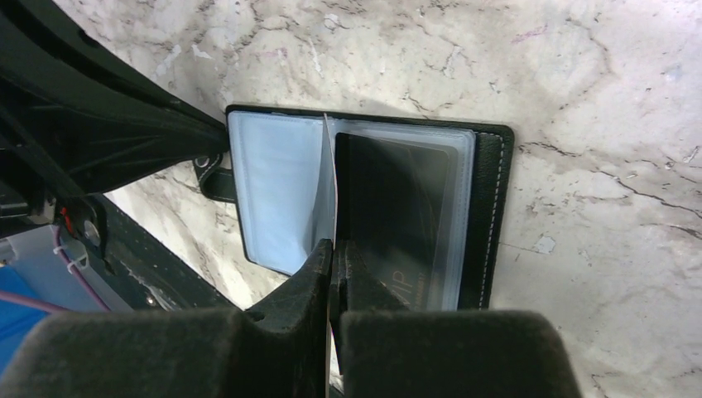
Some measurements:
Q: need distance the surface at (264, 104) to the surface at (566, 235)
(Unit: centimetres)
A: Approximately 15.8 centimetres
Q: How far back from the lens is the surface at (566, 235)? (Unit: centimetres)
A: Approximately 13.4 centimetres
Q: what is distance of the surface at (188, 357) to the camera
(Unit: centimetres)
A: Approximately 3.0 centimetres
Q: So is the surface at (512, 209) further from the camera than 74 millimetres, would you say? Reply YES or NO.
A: YES
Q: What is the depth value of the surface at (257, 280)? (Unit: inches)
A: Approximately 10.0 inches
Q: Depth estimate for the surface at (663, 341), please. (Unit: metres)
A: Approximately 0.127 metres
